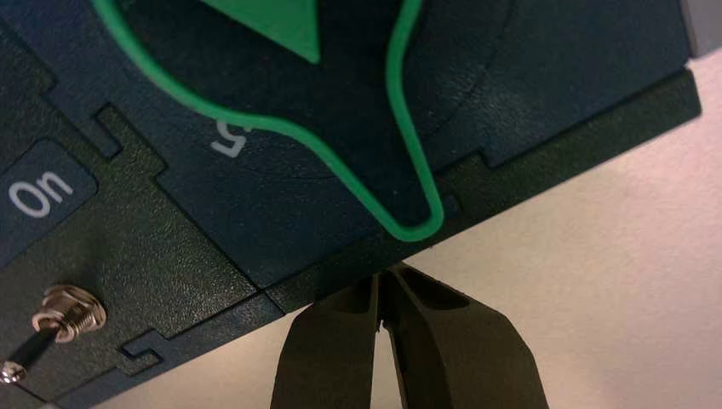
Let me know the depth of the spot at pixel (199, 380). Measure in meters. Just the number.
0.248
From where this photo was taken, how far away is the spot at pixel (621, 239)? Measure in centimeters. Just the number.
17.4
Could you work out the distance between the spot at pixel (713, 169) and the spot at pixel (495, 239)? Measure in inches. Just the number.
3.8
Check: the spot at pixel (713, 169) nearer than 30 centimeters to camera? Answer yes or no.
yes
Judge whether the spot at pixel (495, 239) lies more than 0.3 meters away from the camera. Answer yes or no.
no
